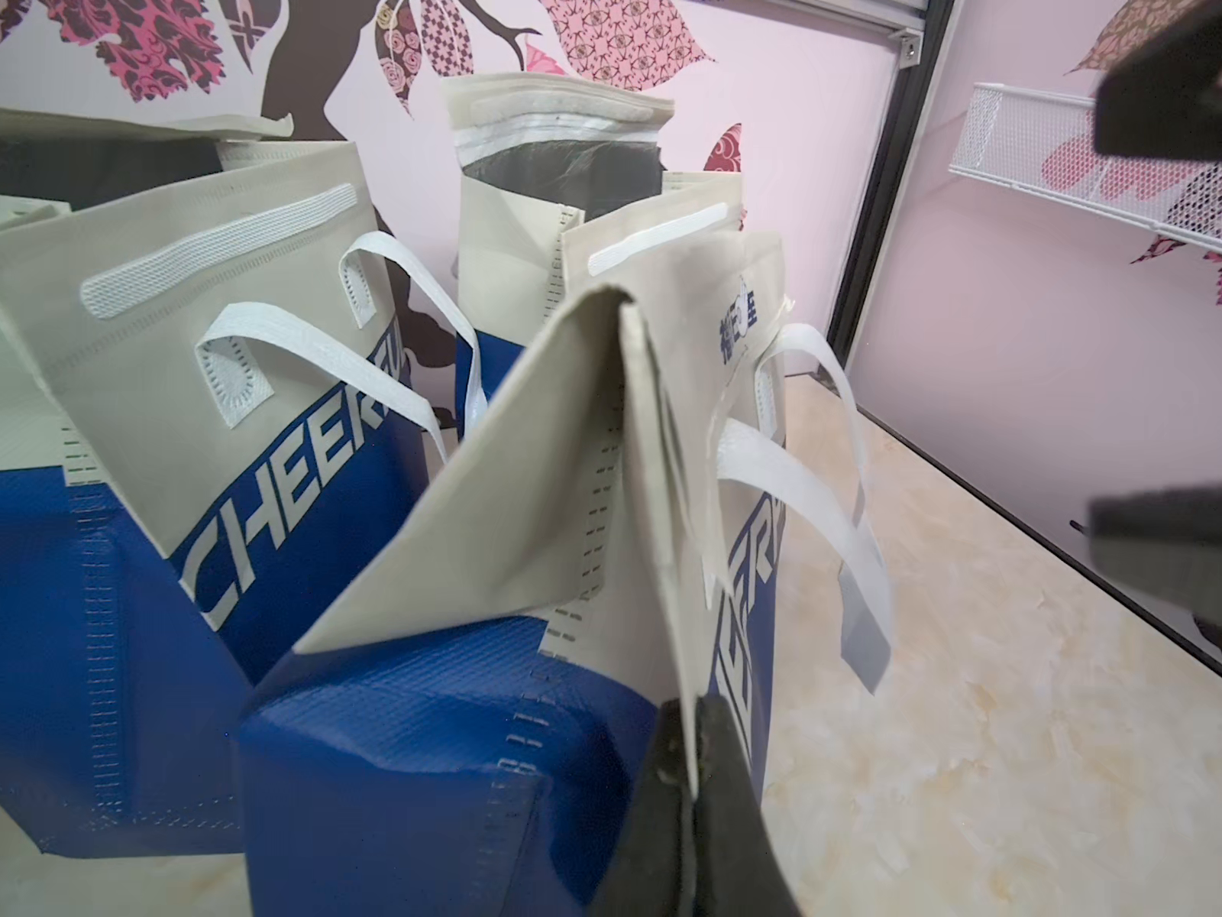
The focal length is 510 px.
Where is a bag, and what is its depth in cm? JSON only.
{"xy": [234, 479], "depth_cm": 17.6}
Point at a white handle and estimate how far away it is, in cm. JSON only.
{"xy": [264, 322], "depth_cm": 17.7}
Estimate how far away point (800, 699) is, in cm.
34.2
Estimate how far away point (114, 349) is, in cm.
13.9
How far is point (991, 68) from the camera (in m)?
0.560
